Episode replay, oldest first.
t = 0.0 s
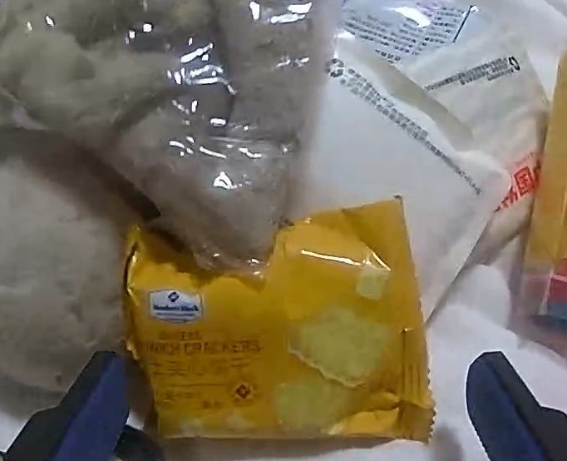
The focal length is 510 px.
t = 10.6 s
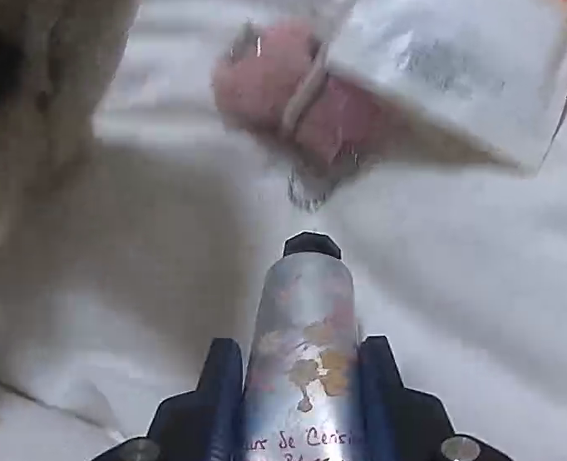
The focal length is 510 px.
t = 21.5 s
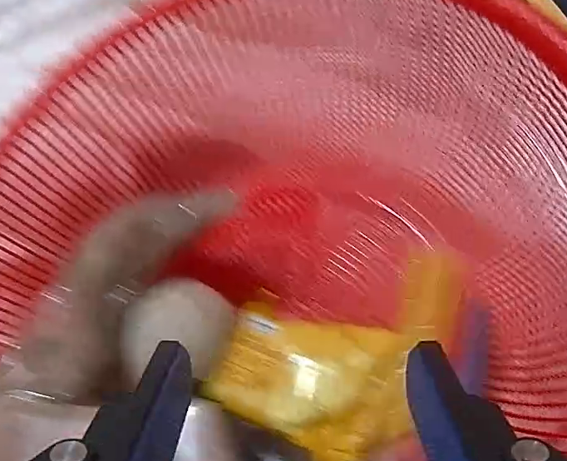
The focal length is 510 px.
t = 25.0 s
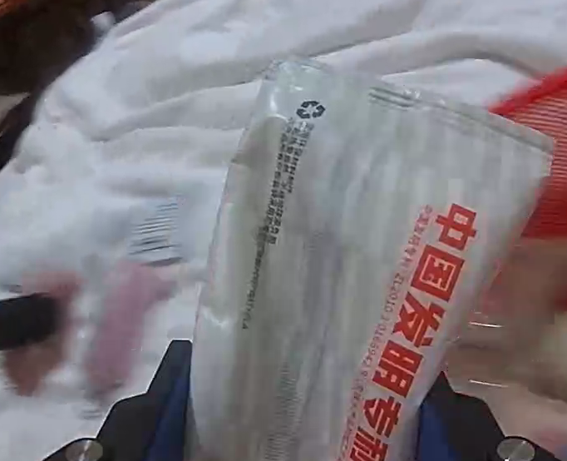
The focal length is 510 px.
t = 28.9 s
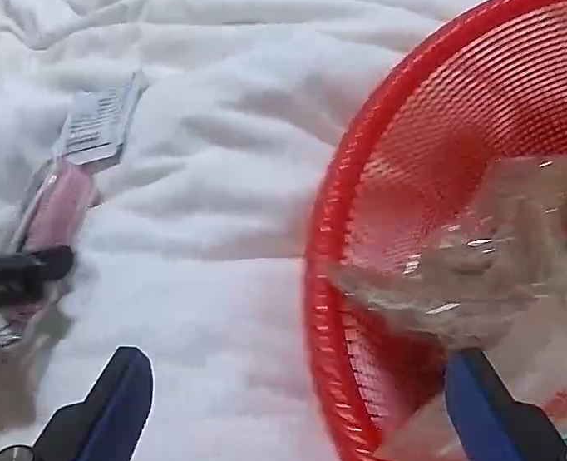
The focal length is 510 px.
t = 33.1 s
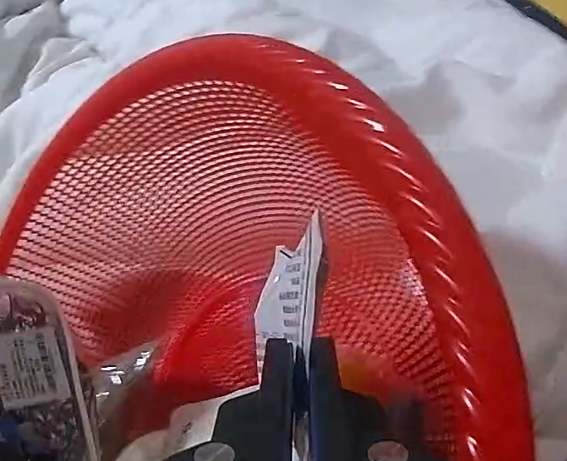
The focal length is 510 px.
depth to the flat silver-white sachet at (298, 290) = 133 millimeters
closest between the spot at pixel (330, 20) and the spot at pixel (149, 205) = The spot at pixel (149, 205)
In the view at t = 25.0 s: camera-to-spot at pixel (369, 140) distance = 116 millimeters
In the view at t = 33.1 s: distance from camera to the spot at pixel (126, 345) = 315 millimeters
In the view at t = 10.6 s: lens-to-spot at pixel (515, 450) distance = 102 millimeters
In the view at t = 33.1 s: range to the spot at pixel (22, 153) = 510 millimeters
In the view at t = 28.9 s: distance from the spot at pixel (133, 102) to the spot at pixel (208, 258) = 133 millimeters
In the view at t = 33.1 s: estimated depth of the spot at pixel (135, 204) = 270 millimeters
